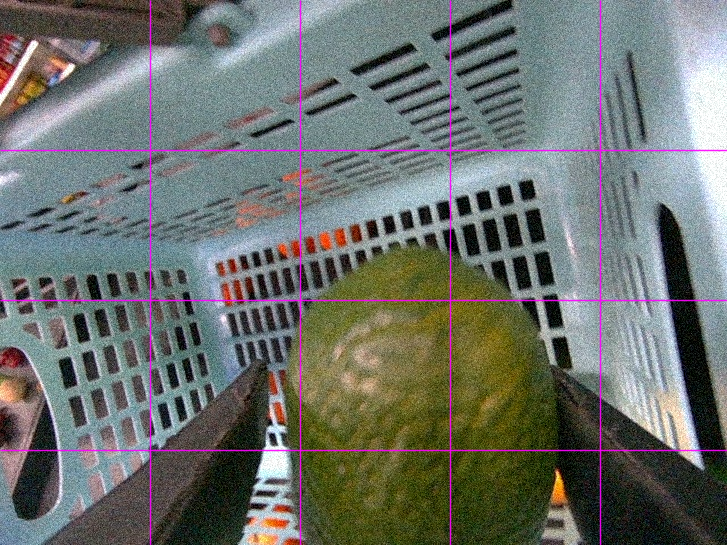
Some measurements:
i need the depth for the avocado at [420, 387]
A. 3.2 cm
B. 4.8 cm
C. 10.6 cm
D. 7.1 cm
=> D
